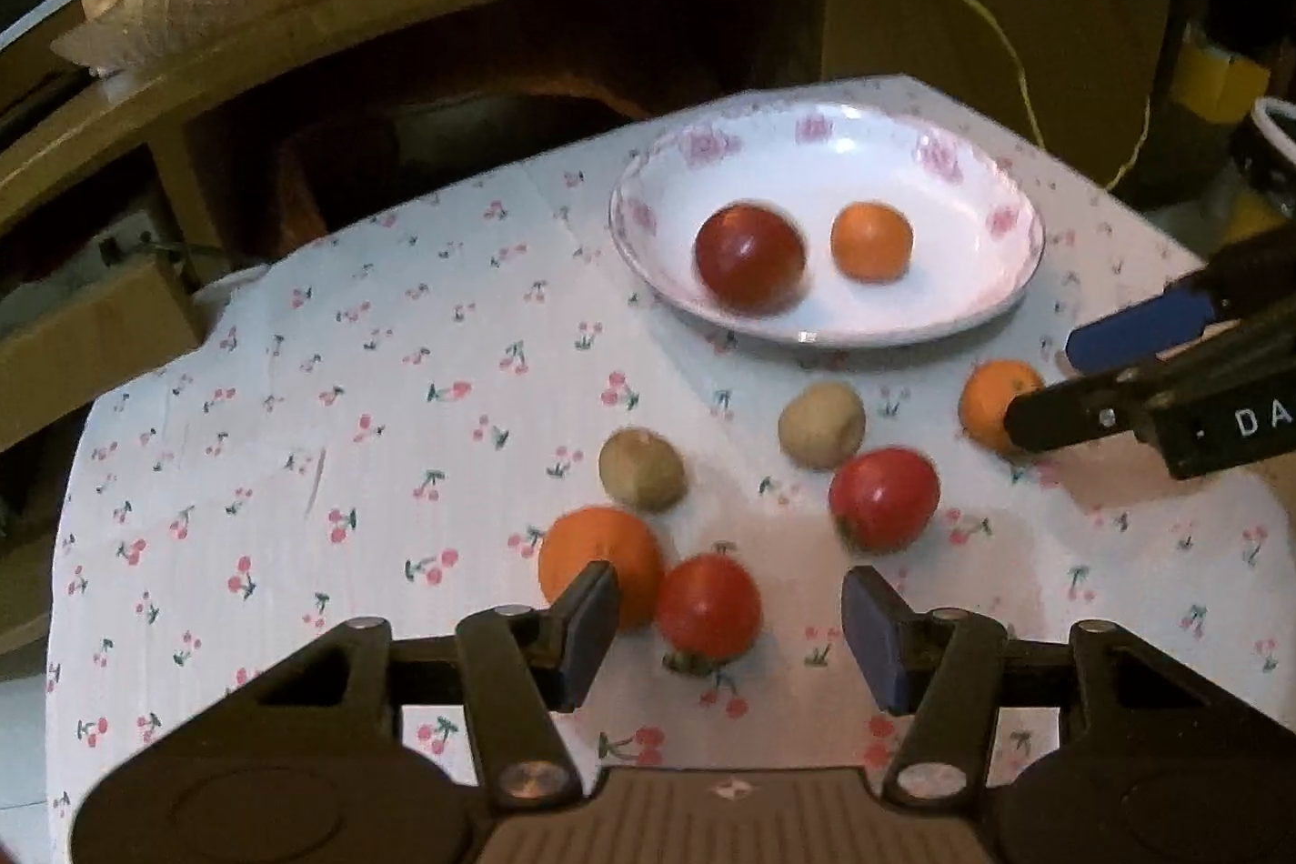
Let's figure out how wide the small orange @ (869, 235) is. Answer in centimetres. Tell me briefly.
3.3cm
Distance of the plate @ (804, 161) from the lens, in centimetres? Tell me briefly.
Maybe 32.6cm.
